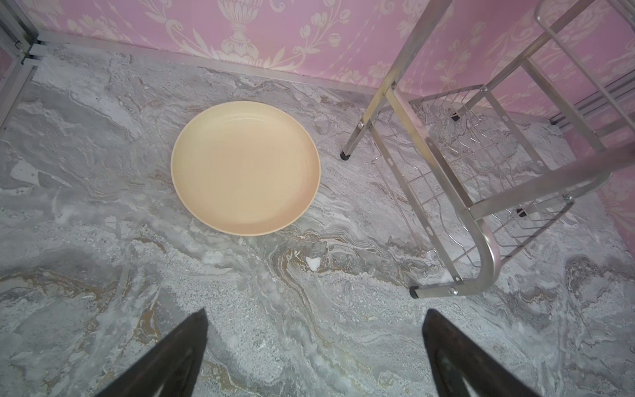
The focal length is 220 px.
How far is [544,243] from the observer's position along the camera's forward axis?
0.44m

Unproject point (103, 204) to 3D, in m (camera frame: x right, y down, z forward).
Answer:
(-0.256, 0.011, 0.269)

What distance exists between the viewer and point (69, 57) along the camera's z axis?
32.8cm

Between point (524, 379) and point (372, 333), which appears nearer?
point (372, 333)

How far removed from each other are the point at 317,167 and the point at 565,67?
0.61 metres

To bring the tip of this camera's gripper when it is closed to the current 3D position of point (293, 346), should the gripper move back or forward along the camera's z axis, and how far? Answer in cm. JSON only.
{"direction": "forward", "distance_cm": 17.1}

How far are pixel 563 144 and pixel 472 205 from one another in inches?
25.49

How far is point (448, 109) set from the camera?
1.705 feet

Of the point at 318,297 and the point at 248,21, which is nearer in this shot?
the point at 318,297

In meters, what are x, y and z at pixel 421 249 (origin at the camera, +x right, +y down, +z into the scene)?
(0.173, 0.083, 0.362)

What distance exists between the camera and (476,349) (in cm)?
7.1

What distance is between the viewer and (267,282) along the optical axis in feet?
0.93

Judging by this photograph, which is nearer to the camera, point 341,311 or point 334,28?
point 341,311

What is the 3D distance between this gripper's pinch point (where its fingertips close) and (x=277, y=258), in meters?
0.21

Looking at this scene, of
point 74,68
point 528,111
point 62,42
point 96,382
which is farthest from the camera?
point 528,111

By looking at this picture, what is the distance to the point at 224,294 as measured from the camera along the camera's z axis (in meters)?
0.27

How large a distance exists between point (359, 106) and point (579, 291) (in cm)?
52.3

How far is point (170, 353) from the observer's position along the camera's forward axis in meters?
0.07

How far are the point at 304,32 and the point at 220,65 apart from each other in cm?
16.2

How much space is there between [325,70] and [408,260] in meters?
0.37

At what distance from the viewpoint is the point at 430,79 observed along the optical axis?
0.49 metres

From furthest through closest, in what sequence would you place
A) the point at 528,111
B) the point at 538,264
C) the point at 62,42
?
1. the point at 528,111
2. the point at 538,264
3. the point at 62,42

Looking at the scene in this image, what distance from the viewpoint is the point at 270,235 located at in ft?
1.01

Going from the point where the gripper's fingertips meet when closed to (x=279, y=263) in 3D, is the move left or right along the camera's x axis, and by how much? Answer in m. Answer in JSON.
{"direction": "left", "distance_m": 0.046}

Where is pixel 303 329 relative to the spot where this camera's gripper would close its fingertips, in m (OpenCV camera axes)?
(-0.013, 0.104, 0.181)

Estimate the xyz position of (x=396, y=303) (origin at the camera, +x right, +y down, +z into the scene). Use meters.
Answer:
(0.115, 0.145, 0.318)

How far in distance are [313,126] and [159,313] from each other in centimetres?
32.6
